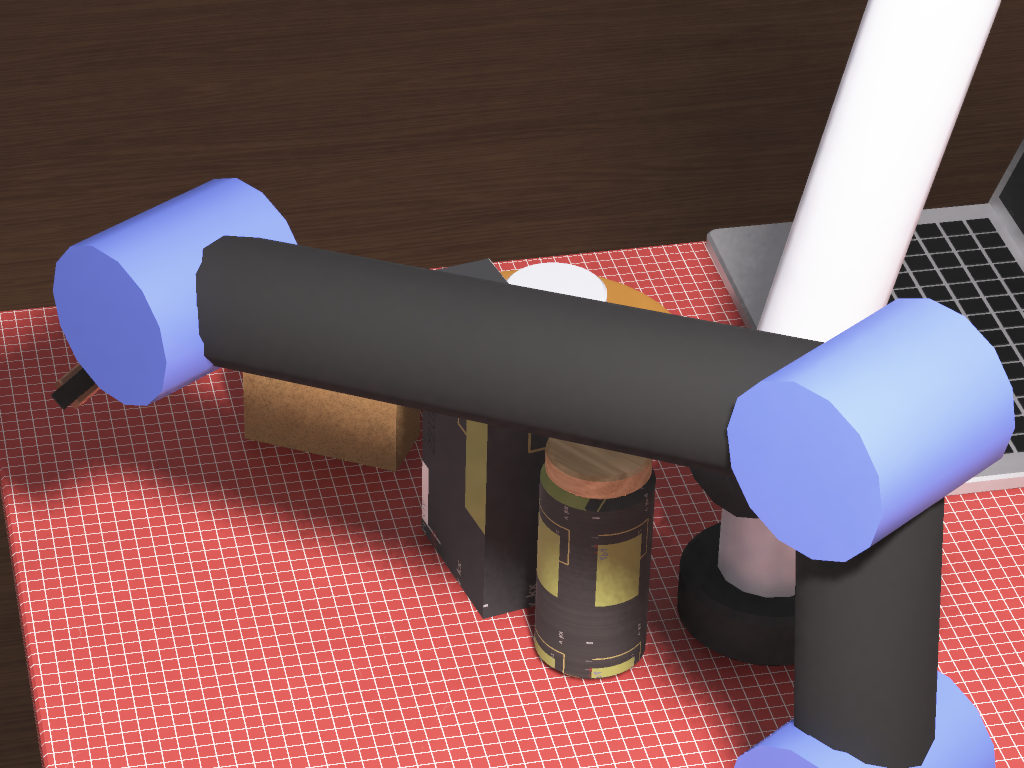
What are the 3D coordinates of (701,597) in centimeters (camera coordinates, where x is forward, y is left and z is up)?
(175.0, -10.6, -11.9)

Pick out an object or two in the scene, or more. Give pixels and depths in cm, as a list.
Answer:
- jar (593, 559): 168.5 cm

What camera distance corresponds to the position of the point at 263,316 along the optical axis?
4.929 feet

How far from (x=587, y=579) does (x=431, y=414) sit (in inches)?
6.14

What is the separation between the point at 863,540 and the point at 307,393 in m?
0.615

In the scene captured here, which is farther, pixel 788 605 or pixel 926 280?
pixel 926 280

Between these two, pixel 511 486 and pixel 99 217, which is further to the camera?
pixel 99 217

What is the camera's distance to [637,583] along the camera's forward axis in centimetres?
170.8

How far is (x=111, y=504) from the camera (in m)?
1.863

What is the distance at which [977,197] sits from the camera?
12.883ft

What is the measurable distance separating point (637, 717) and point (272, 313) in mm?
356

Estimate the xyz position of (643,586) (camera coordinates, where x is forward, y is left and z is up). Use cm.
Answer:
(171.5, -7.2, -11.1)

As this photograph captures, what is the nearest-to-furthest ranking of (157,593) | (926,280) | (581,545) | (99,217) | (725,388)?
1. (725,388)
2. (581,545)
3. (157,593)
4. (926,280)
5. (99,217)

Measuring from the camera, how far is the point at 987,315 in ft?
6.667

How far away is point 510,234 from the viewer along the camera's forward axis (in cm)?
382.8

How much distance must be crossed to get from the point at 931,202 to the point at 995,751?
2.272m

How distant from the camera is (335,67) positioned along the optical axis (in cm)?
416.4

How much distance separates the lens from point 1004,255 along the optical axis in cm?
209.3
